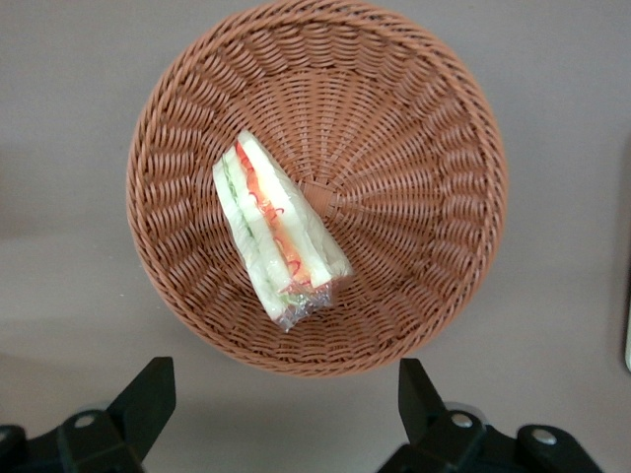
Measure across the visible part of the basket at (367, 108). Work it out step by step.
Actual size ~ 28.7 cm
Edges: (127, 188), (506, 188)
Size in the image = 506 - 127 = 379 px
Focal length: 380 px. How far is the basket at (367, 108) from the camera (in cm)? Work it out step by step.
Distance from the camera = focal length * actual size / size in the image = 380 * 28.7 / 379 = 28.8 cm
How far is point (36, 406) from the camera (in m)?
0.39
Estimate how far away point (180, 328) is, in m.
0.38
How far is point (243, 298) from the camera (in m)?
0.35
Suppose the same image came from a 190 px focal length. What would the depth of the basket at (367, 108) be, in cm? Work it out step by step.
Distance from the camera = focal length * actual size / size in the image = 190 * 28.7 / 379 = 14.4 cm
